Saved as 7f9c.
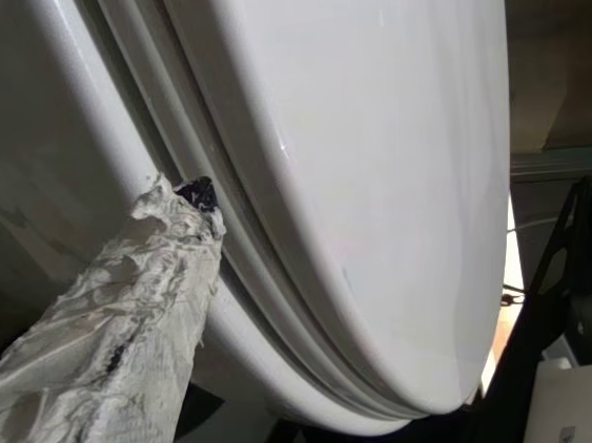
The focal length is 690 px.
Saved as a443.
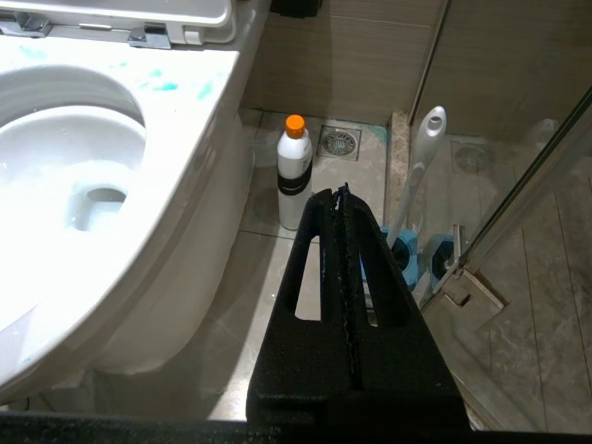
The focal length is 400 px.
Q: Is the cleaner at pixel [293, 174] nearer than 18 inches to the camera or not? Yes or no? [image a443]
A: no
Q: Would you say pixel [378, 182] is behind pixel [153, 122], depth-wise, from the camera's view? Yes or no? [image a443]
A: yes
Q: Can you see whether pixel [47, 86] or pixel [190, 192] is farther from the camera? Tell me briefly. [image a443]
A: I think pixel [47, 86].
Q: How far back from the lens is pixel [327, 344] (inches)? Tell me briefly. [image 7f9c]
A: Its depth is about 9.7 inches.
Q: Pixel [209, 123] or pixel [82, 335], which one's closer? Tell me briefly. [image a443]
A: Pixel [82, 335], I think.
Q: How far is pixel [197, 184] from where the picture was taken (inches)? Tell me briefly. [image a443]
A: Approximately 17.8 inches.
